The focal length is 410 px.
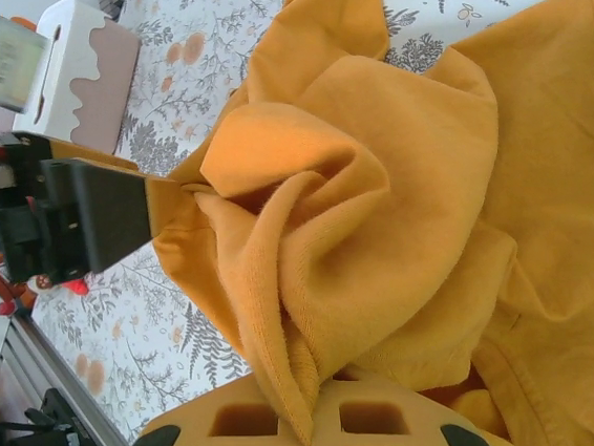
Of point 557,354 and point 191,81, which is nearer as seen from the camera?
point 557,354

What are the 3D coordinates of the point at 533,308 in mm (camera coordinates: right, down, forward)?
(119, 43, 202)

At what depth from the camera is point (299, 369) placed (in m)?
0.08

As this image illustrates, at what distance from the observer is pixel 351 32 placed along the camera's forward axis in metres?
0.31

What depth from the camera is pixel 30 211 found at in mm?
209

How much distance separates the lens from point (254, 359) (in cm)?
7.3

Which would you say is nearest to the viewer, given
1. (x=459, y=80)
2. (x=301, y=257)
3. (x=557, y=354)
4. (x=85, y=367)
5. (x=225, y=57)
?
(x=301, y=257)

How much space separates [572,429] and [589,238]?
9.1 centimetres

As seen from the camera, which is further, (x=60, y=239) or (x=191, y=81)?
(x=191, y=81)

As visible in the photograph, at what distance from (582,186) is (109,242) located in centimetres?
24.8

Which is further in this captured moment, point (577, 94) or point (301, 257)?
point (577, 94)

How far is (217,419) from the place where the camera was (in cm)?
6.8

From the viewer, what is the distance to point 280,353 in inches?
2.84

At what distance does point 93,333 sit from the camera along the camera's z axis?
0.52m

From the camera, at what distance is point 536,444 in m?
0.19

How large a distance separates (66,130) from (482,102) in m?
0.48

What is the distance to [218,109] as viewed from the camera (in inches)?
16.98

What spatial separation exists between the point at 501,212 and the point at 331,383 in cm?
18.3

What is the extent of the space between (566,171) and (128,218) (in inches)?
9.15

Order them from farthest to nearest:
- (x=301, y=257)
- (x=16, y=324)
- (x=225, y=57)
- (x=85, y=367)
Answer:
(x=16, y=324) > (x=85, y=367) > (x=225, y=57) > (x=301, y=257)

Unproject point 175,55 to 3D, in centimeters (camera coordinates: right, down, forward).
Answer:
(-14.7, -20.4, 50.6)

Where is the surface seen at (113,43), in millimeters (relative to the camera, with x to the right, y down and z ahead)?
(-236, -232, 538)
